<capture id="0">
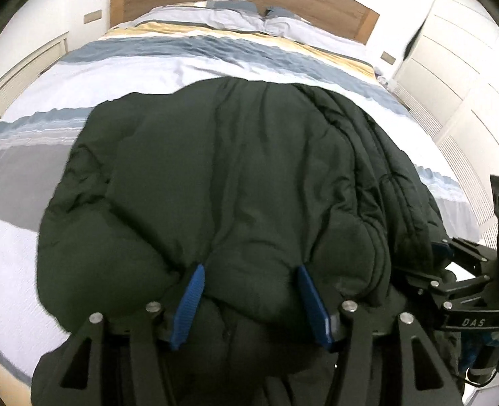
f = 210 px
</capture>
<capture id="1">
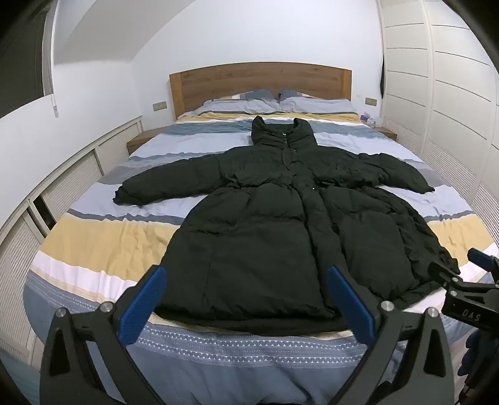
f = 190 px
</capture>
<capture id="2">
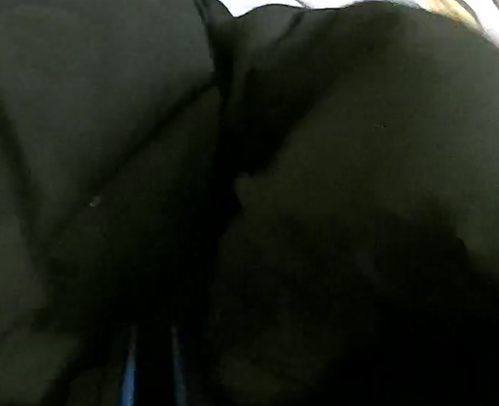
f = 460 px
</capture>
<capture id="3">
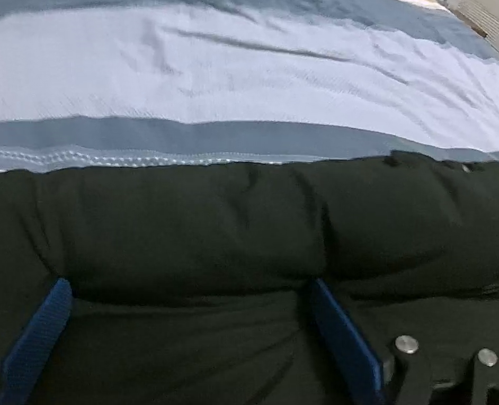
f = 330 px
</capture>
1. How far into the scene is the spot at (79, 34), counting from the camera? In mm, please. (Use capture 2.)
122 millimeters
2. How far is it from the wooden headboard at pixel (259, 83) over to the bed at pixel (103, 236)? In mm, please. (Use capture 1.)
1785 millimeters
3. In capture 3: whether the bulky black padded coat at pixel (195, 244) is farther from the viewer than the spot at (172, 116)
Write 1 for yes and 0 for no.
0
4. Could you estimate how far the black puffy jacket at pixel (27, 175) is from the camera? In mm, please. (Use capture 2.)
102 millimeters
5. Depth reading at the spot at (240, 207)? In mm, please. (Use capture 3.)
117 millimeters
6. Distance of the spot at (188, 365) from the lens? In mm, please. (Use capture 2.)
101 millimeters
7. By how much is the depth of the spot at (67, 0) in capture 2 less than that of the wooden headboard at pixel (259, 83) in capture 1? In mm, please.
1408 millimeters
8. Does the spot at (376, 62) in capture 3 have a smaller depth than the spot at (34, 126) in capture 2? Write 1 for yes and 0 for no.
0
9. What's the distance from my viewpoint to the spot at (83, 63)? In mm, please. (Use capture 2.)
121 millimeters
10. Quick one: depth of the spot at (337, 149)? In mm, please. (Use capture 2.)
99 millimeters
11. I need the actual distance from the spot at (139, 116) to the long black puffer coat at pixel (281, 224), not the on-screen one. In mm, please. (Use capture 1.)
2191 millimeters
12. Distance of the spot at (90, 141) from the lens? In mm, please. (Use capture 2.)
117 millimeters
